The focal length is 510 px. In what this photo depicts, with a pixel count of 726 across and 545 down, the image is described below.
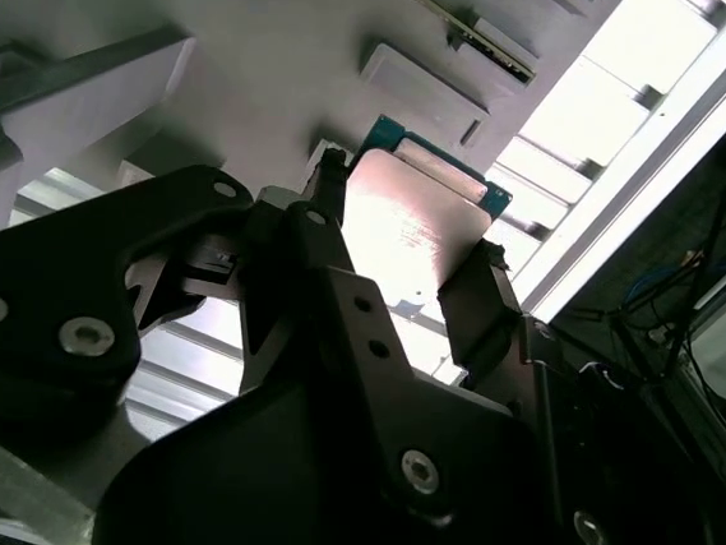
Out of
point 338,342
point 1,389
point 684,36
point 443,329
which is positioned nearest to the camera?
point 1,389

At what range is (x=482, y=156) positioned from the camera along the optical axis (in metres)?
0.234

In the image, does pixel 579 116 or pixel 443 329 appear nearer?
pixel 579 116

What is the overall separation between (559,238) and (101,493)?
249 millimetres

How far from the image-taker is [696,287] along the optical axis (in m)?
1.013

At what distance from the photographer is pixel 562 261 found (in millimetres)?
272

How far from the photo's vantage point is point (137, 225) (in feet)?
0.279

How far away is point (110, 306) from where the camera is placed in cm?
6.9

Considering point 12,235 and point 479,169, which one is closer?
point 12,235

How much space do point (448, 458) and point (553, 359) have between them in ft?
0.169

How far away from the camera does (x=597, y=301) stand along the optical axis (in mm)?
1276

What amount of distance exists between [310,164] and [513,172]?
0.099 meters

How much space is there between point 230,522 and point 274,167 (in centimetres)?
20.4

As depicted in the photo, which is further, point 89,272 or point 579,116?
point 579,116

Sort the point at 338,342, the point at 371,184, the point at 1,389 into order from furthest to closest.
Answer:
the point at 371,184 → the point at 338,342 → the point at 1,389

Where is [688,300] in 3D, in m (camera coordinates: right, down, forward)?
(0.668, 0.058, 1.026)

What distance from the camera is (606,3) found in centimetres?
19.6

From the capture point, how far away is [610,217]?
257 millimetres

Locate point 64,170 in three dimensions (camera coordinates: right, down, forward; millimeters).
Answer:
(-148, -50, 248)

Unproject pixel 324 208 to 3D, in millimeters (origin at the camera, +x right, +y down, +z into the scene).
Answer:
(-9, -15, 117)

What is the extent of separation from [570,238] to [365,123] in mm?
124

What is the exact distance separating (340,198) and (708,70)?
0.642 feet

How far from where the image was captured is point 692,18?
0.205 m
